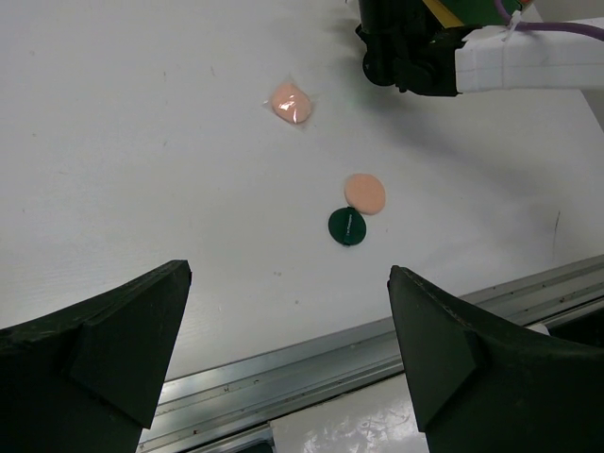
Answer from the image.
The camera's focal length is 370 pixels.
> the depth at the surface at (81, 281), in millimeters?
Roughly 380 mm from the viewpoint.
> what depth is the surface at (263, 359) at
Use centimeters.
The surface at (263, 359) sits about 40.8 cm away.
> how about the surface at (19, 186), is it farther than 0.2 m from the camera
Yes
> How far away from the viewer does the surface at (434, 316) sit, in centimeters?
Maybe 9.9 cm.
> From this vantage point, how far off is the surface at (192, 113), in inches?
The camera is 18.8 in from the surface at (192, 113).
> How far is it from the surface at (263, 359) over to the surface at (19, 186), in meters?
I get 0.323 m.
